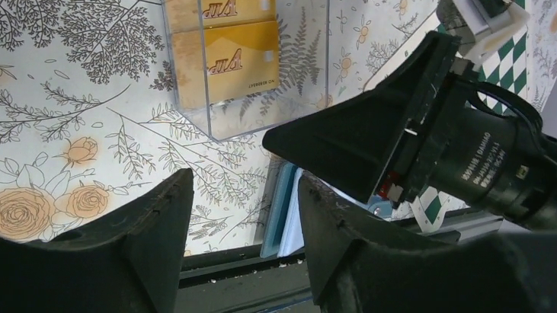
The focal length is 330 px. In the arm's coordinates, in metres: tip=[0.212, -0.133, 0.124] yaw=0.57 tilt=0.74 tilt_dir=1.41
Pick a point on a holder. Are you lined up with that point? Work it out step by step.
Holder: pixel (248, 31)
Spot straight below the gripper: (163, 113)
Gap right in the image ~ 0.067 m
Gap up in the image ~ 0.057 m
Image right, in the arm's axes = (cos(yaw), sin(yaw)) = (cos(0.57), sin(0.57)) = (0.842, 0.540)
Image up, in the arm's axes = (-sin(yaw), cos(yaw)) = (-0.540, 0.842)
Move = gap right * image right + gap up * image up = 0.067 * (0.842, 0.540) + 0.057 * (-0.540, 0.842) = (0.026, 0.084) m
New position = tip + move = (0.212, -0.133) + (0.026, 0.084) = (0.238, -0.049) m
Distance to move = sqrt(0.026**2 + 0.084**2) = 0.088 m
Lined up (within 0.02 m)? 0.088 >= 0.02, so no
